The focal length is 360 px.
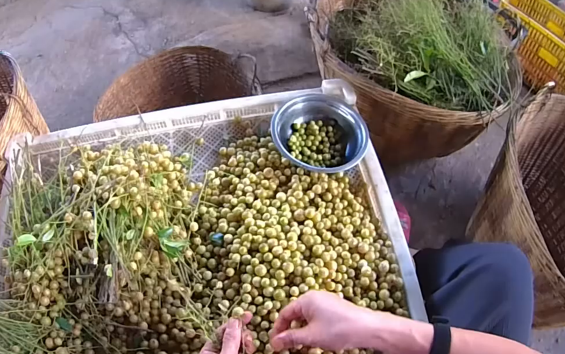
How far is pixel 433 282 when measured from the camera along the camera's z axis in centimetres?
58.4

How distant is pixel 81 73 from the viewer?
1313 mm

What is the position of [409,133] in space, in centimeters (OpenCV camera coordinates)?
(29.6, -10.0, 78.9)

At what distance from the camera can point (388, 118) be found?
30.60 inches

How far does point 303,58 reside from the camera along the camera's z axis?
1.273 metres

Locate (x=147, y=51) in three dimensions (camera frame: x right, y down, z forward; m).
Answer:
(-0.554, -0.530, 1.364)

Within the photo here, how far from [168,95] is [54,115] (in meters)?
0.489

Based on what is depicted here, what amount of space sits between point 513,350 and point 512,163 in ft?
1.419

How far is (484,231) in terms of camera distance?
776 millimetres

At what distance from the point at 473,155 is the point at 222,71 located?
0.890 m

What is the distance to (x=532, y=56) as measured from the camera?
117.0 cm

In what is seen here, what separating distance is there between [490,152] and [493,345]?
38.93 inches

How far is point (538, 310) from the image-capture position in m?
0.620

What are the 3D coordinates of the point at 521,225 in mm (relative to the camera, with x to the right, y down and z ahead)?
(482, 92, 596)

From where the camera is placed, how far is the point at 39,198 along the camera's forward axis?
1.775ft

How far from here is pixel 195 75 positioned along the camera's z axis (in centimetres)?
116.0
